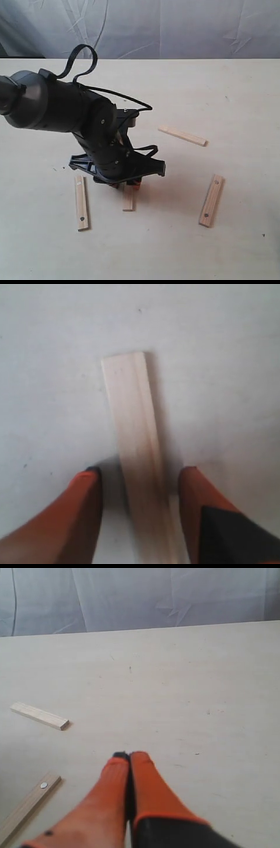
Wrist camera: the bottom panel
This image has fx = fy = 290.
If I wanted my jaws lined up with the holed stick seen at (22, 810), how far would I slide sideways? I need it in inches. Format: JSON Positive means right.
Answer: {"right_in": -4}
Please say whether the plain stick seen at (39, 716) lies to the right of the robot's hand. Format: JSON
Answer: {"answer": false}
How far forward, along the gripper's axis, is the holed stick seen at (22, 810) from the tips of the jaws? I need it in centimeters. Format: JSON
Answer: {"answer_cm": 15}
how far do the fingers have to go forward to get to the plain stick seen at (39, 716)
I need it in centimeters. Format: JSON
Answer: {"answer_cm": 29}
